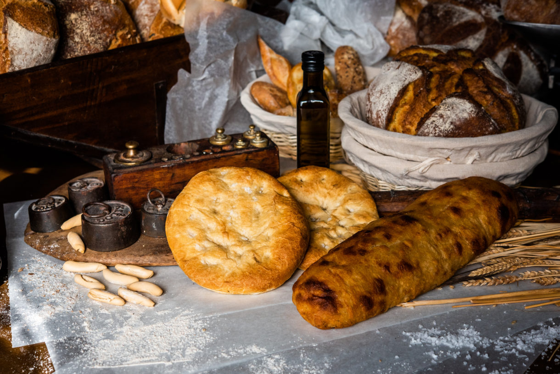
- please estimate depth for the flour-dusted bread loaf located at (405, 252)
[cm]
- approx. 89.4 cm
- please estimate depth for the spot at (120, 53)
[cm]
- approx. 131.3 cm
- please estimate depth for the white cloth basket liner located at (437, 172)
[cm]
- approx. 104.1 cm
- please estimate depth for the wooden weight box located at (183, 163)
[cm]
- approx. 106.1 cm
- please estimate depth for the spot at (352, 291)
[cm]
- approx. 85.3 cm
